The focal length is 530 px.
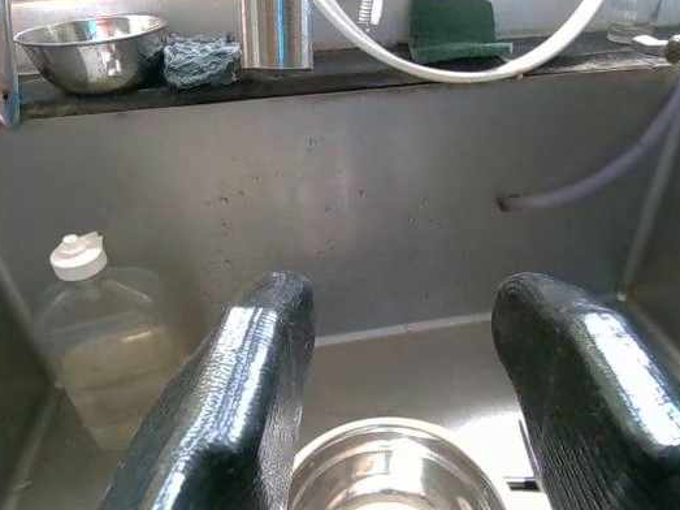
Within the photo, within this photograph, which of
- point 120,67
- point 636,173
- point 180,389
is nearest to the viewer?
point 180,389

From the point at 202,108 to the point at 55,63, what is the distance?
8.4cm

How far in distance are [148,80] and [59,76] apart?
0.049m

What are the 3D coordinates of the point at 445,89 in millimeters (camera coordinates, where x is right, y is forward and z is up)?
(71, 347, 112)

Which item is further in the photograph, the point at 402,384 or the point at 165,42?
the point at 402,384

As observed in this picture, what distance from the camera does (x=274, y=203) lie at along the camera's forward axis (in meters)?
0.373

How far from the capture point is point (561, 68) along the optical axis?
35.1 cm

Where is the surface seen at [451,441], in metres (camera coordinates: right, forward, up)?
(0.071, 0.326, -0.120)

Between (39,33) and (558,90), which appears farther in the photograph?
(558,90)

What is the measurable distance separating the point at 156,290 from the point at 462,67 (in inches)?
10.12

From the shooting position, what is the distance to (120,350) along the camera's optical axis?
0.341 m

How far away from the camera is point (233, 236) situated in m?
0.382

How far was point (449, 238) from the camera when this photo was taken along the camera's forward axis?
0.419 metres

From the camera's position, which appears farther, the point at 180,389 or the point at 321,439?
the point at 321,439

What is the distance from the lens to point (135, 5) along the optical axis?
13.45 inches

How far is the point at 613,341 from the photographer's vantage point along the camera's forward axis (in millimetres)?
65

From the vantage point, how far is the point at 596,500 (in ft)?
0.204

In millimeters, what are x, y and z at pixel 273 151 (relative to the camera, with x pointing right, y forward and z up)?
(-45, 350, 69)

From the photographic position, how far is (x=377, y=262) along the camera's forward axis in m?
0.420

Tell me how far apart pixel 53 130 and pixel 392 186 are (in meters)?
0.221

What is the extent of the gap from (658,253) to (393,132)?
0.839 feet

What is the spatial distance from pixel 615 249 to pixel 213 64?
37.2 cm

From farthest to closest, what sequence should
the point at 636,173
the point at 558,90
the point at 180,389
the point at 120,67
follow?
1. the point at 636,173
2. the point at 558,90
3. the point at 120,67
4. the point at 180,389
